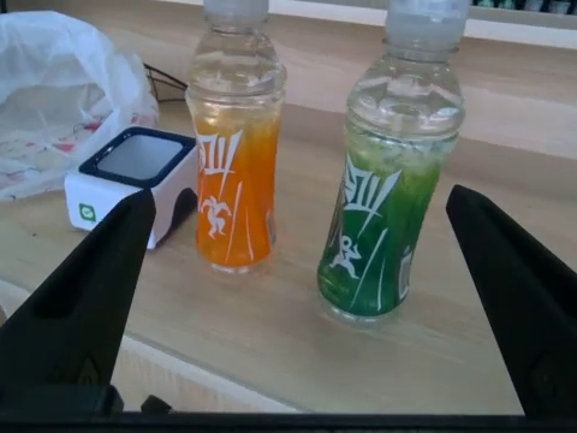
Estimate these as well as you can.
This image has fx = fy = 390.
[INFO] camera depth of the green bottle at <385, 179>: 9.3 in
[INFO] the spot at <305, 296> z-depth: 13.0 in
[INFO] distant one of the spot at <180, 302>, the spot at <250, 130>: The spot at <180, 302>
